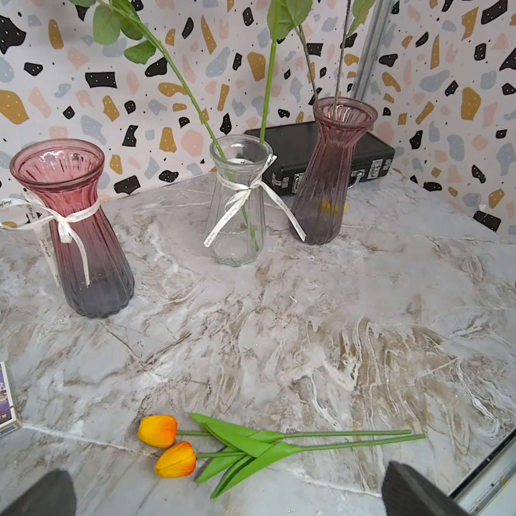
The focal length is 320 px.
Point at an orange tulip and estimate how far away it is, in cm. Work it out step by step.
Position in the image: (178, 459)
Edge pixels: (157, 474), (195, 452)
Span in the image = sqrt((195 - 157)^2 + (474 - 452)^2) = 44 px
Real span: about 4.5 cm
Distance = focal length * real span / span in the image = 320 * 4.5 / 44 = 32.7 cm
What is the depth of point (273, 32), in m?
0.434
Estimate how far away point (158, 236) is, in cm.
61.3
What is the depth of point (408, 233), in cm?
65.5
